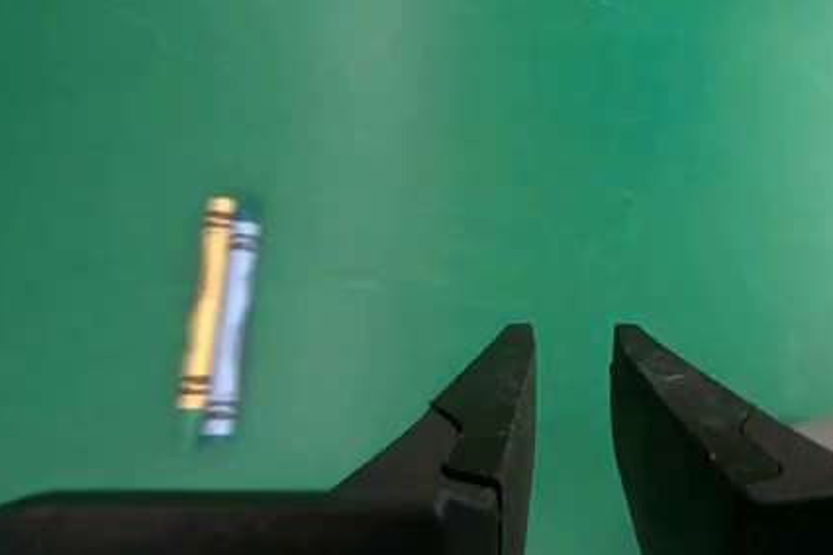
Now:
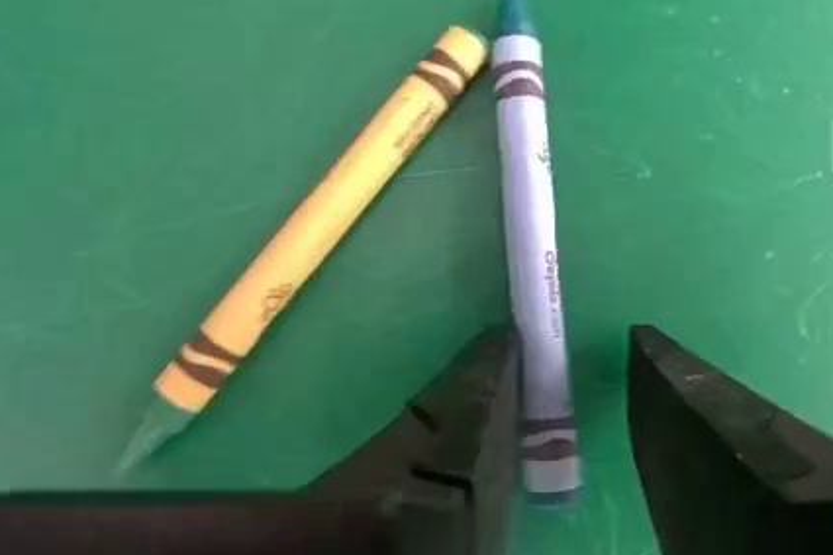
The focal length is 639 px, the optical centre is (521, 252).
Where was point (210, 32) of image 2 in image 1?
[121, 217]
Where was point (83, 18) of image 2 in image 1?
[57, 213]
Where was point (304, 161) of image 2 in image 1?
[166, 276]
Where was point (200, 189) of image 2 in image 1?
[113, 291]
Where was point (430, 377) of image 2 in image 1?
on the gripper
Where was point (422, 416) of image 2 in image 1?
on the gripper
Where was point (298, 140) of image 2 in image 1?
[163, 266]
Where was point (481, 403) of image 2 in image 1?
on the gripper
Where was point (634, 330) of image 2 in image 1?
on the gripper
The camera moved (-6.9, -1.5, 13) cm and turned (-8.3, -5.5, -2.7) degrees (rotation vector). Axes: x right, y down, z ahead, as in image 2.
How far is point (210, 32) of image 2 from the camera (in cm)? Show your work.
Same point in image 1: (121, 217)
Lens distortion: small
With the camera's turn undone = (121, 217) rotated by (8.3, 5.5, 2.7) degrees = (199, 110)
Parallax in y = 110 - 32 = 78 px
Pixels from centre = 110 - 252 = -142 px
Depth = (focal length × move down - pixels from centre × move ahead) / parallax = (639 × (-1.5) - (-142) × 13) / 78 = (-958.5 - (-1846)) / 78 = 887.5 / 78 = 11.4 cm
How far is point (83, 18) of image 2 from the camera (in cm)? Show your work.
Same point in image 1: (57, 213)
Lens distortion: small
With the camera's turn undone = (57, 213) rotated by (8.3, 5.5, 2.7) degrees = (141, 104)
Parallax in y = 104 - 18 = 86 px
Pixels from centre = 104 - 252 = -148 px
Depth = (focal length × move down - pixels from centre × move ahead) / parallax = (639 × (-1.5) - (-148) × 13) / 86 = (-958.5 - (-1924)) / 86 = 965.5 / 86 = 11.2 cm
